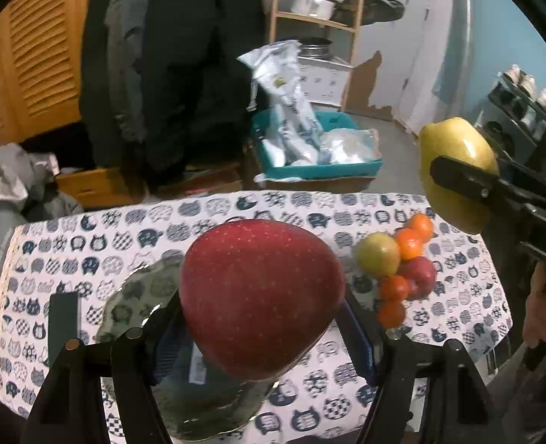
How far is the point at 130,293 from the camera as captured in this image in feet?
1.00

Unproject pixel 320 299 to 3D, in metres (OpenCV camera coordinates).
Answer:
(0.016, 0.026, 0.074)

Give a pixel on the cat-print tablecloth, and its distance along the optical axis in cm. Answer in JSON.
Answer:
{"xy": [74, 242], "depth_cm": 31.8}

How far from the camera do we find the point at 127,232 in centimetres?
35.1

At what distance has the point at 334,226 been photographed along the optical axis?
42.1cm

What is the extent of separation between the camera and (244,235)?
0.267 ft

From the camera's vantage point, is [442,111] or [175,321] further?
[442,111]

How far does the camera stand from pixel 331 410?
0.713 ft

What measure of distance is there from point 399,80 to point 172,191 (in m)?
1.85

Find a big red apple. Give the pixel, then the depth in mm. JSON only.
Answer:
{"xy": [260, 295], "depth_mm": 67}

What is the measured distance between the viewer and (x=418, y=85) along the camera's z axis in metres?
1.35

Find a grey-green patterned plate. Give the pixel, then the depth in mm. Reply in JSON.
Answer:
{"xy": [131, 299], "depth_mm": 299}

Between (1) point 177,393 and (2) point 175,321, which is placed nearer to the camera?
(2) point 175,321

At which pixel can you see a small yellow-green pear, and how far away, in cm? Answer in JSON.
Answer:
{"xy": [377, 254], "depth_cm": 34.3}

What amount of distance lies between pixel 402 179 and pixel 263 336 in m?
1.41

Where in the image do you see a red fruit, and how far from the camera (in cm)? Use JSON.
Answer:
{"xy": [421, 276], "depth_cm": 31.9}

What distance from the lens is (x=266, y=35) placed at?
539mm

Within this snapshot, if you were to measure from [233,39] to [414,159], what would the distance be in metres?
1.47

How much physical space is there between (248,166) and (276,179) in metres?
0.18

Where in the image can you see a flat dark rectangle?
(63, 321)

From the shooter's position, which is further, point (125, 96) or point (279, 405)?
point (125, 96)

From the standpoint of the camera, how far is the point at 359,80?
1.43 m

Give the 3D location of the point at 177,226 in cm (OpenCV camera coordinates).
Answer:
(-16.1, 0.7, 37.2)
